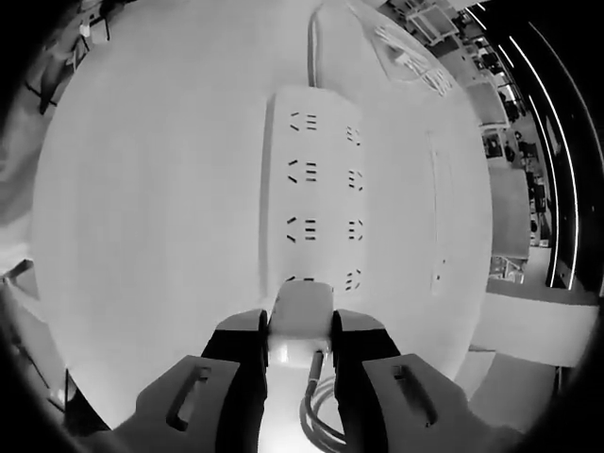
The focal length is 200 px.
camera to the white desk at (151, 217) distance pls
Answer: I'd say 4.8 inches.
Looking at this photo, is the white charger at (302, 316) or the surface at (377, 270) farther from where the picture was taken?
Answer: Looks like the surface at (377, 270).
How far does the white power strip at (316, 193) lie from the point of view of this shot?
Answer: About 5.8 inches from the camera.
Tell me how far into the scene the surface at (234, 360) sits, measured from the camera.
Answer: Roughly 2.5 inches.
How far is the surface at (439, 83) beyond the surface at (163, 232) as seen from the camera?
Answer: 5.8 inches behind.
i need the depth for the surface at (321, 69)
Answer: About 7.2 inches from the camera.
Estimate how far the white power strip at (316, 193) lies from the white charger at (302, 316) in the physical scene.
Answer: 3.5 inches or so.
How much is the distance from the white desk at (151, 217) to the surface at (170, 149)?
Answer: Just about 2.2 inches.
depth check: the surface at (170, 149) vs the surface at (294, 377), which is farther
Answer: The surface at (294, 377), I'd say.
